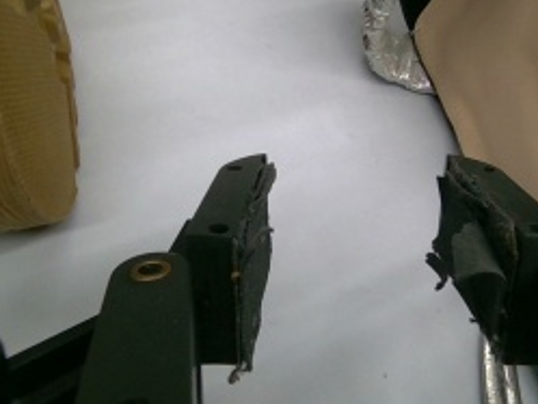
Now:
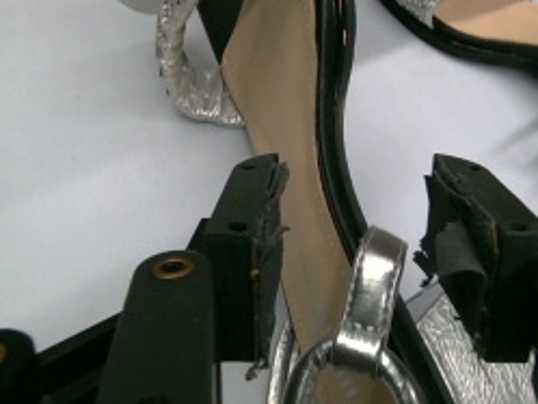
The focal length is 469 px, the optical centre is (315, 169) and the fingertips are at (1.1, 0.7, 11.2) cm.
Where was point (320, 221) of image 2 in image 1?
out of view
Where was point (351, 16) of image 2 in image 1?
out of view
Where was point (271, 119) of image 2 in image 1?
[477, 81]
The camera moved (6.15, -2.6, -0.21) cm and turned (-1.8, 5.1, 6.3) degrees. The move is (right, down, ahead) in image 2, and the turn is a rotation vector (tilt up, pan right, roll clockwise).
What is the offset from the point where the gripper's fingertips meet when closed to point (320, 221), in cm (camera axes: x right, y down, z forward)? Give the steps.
Same point in image 1: out of view, so can't triangulate
Depth by eye: about 14.7 cm
Right of the camera = (x - centre x) * depth / focal length = (320 - 315) * 14.7 / 469 = 0.2 cm
Down from the camera = (y - centre y) * depth / focal length = (221 - 169) * 14.7 / 469 = 1.6 cm
Offset = (right, down, depth) - fingertips = (0.2, 1.6, 14.7) - (1.1, 0.7, 11.2) = (-0.9, 0.9, 3.5) cm
If I closed now, would that point be between the fingertips? no
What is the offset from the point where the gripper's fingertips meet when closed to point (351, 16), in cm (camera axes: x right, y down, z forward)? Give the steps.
Same point in image 1: out of view, so can't triangulate
Depth by eye: about 15.8 cm
Right of the camera = (x - centre x) * depth / focal length = (351 - 315) * 15.8 / 469 = 1.2 cm
Down from the camera = (y - centre y) * depth / focal length = (16 - 169) * 15.8 / 469 = -5.2 cm
Offset = (right, down, depth) - fingertips = (1.2, -5.2, 15.8) - (1.1, 0.7, 11.2) = (0.1, -5.9, 4.6) cm
If I closed now, would that point be between the fingertips? no
